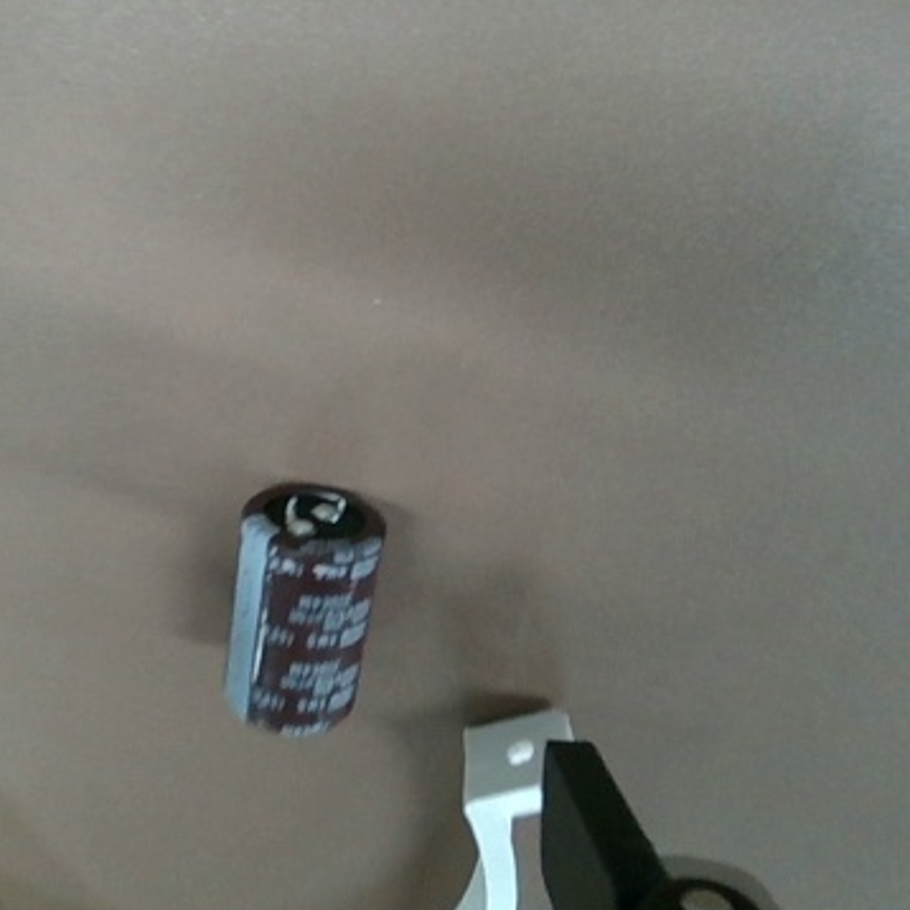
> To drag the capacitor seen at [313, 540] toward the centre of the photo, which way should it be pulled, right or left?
right
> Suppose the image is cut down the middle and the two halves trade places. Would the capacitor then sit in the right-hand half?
yes
